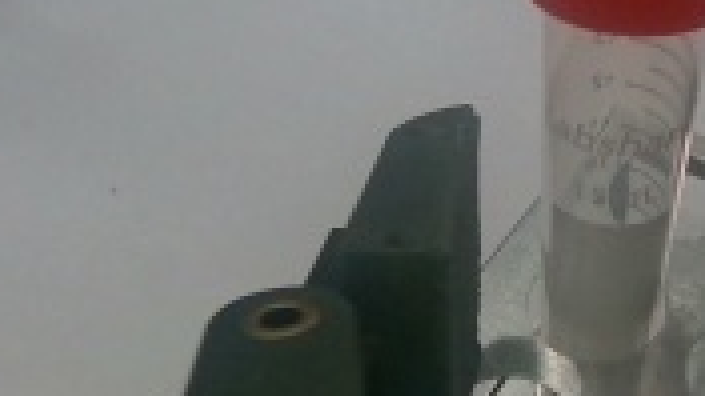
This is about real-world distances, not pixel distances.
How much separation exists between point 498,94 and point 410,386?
18.9 cm

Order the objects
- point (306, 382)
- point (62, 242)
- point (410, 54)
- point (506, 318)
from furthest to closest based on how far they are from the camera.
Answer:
1. point (410, 54)
2. point (62, 242)
3. point (506, 318)
4. point (306, 382)

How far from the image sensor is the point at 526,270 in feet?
0.357

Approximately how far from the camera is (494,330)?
0.102m

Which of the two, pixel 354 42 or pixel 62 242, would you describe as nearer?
pixel 62 242

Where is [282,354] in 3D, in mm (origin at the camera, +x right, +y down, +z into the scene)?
(-5, 12, 70)

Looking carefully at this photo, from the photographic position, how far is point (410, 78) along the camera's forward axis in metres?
0.268

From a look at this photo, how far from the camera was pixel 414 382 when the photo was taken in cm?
7.8

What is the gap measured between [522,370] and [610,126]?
0.117 ft

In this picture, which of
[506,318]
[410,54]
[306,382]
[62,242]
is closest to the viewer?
[306,382]

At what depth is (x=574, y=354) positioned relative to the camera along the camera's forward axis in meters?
0.107

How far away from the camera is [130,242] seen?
241mm

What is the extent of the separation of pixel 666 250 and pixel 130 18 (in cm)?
25.3

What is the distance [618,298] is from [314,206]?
145 mm

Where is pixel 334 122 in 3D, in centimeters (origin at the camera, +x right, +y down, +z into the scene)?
(-0.4, -2.2, 26.0)

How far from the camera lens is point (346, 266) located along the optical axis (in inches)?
3.02

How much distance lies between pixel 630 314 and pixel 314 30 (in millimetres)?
208

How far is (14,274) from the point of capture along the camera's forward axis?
0.240 metres

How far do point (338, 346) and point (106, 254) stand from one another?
0.590 ft

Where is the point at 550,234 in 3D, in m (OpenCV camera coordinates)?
(0.022, 0.004, 0.094)

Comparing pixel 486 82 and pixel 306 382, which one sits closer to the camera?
pixel 306 382

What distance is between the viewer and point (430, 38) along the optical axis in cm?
28.2
